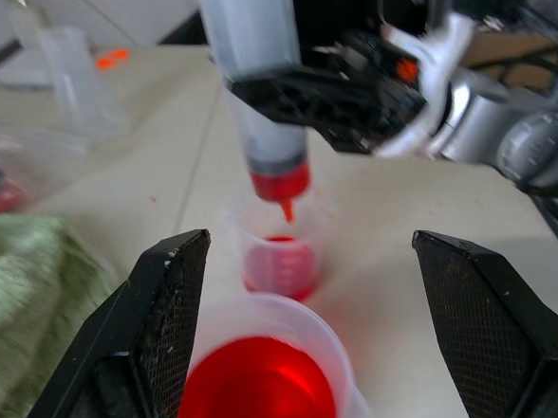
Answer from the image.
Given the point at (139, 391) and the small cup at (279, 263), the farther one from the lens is the small cup at (279, 263).
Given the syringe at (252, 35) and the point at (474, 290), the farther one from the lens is the syringe at (252, 35).
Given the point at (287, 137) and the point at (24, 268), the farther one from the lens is the point at (24, 268).
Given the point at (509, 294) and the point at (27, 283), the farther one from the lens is the point at (27, 283).
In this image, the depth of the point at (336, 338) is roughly 19 cm.
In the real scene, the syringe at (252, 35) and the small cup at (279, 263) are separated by 17 cm, point to point.
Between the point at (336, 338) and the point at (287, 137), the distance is 11 cm.
